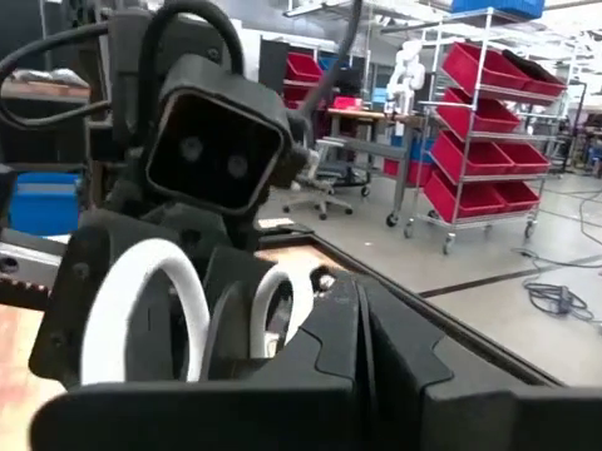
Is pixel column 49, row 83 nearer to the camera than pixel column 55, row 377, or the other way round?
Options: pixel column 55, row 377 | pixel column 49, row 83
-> pixel column 55, row 377
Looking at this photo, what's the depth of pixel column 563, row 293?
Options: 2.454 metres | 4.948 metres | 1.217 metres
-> 2.454 metres
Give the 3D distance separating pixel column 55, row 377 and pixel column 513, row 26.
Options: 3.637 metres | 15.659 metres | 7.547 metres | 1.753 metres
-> 3.637 metres
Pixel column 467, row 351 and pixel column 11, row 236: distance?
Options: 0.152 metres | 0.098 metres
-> 0.152 metres
